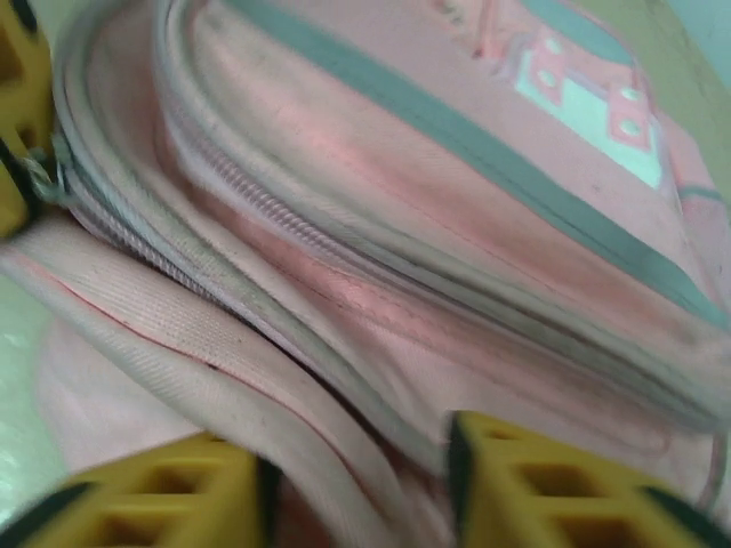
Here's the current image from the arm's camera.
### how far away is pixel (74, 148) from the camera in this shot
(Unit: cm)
approx. 9.1 centimeters

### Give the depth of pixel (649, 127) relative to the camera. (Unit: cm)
approx. 27.3 centimeters

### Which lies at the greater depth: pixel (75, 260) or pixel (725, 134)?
pixel (725, 134)

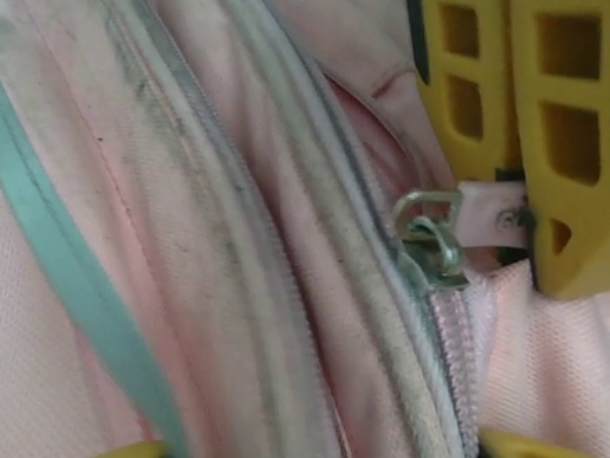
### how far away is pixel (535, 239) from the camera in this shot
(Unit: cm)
approx. 8.3 centimeters

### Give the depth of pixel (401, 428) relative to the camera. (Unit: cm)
approx. 7.6 centimeters

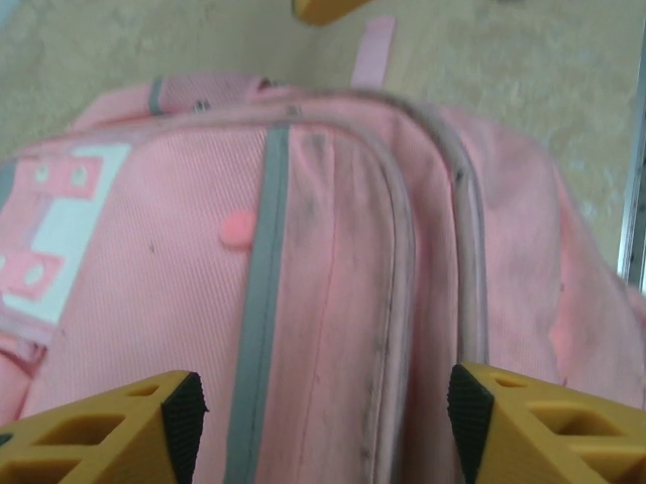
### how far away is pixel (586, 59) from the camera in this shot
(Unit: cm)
approx. 26.4 centimeters

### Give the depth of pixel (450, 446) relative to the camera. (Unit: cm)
approx. 10.1 centimeters

